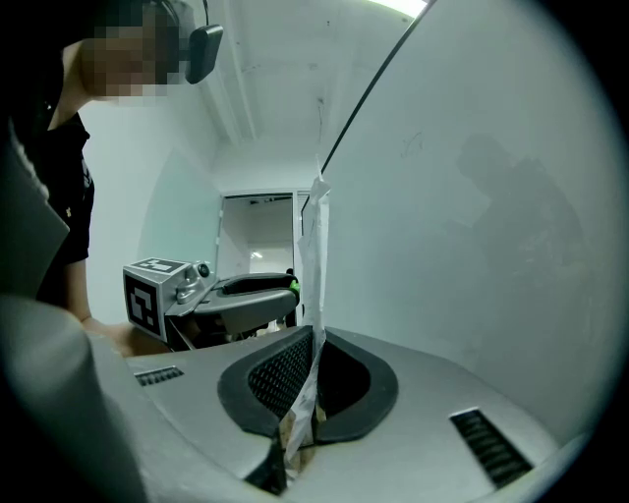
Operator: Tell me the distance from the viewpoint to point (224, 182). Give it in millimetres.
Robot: Roughly 1715 mm from the viewpoint.
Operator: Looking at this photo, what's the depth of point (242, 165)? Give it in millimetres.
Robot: That's 1818 mm.
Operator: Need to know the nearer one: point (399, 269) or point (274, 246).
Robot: Point (399, 269), by the look of it.
